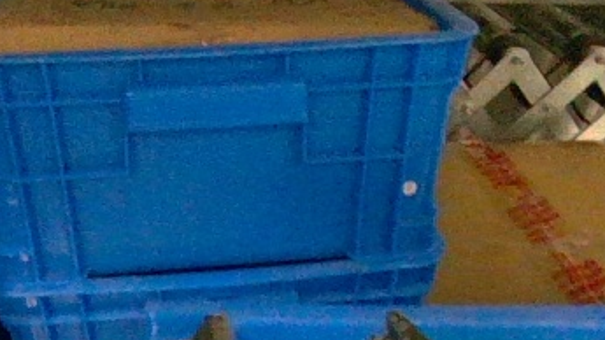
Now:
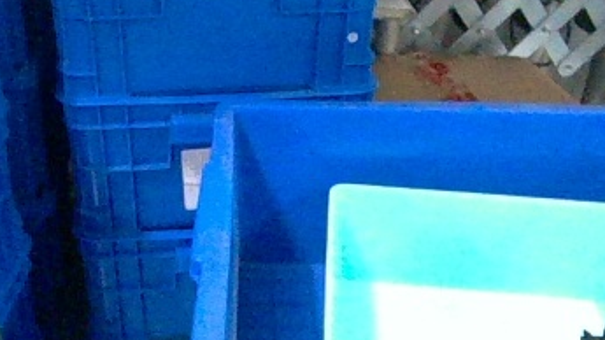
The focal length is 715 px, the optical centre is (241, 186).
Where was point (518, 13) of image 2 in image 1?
[593, 86]
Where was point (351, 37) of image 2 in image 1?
[408, 188]
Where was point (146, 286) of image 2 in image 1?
out of view
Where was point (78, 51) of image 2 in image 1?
[6, 223]
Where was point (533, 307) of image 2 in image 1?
out of view
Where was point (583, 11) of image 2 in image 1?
out of view
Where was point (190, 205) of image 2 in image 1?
out of view
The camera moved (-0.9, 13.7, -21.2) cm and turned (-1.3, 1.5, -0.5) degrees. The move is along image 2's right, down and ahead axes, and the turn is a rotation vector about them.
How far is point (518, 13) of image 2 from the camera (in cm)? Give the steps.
In image 1: (593, 86)
Lens distortion: small
Corrected for the turn = (593, 86) rotated by (1.3, -1.5, 0.5) degrees = (572, 74)
Shift in y = 74 - 13 = 61 px
Pixels from centre = 74 - 186 = -112 px
Depth = (focal length * move down - pixels from centre * move ahead) / shift = (715 * 13.7 - (-112) * (-21.2)) / 61 = (9795.5 - 2374.4) / 61 = 7421.1 / 61 = 121.7 cm
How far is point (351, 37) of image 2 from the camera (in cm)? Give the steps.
In image 1: (408, 188)
Lens distortion: small
Corrected for the turn = (408, 188) rotated by (1.3, -1.5, 0.5) degrees = (388, 173)
Shift in y = 173 - 37 = 136 px
Pixels from centre = 173 - 186 = -13 px
Depth = (focal length * move down - pixels from centre * move ahead) / shift = (715 * 13.7 - (-13) * (-21.2)) / 136 = (9795.5 - 275.6) / 136 = 9519.9 / 136 = 70.0 cm
